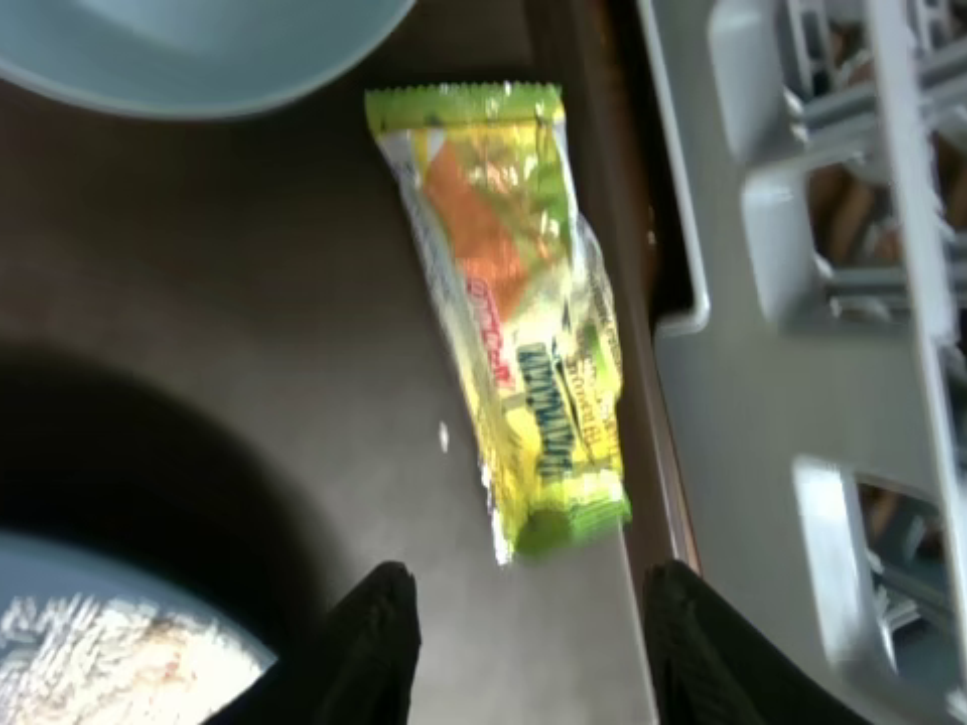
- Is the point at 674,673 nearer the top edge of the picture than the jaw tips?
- No
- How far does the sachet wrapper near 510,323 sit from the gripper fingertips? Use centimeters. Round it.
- Around 10 centimeters
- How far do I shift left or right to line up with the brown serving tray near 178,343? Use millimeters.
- Left 93 millimeters
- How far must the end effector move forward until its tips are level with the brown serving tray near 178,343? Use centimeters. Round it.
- Around 9 centimeters
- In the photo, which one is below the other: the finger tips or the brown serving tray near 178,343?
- The finger tips
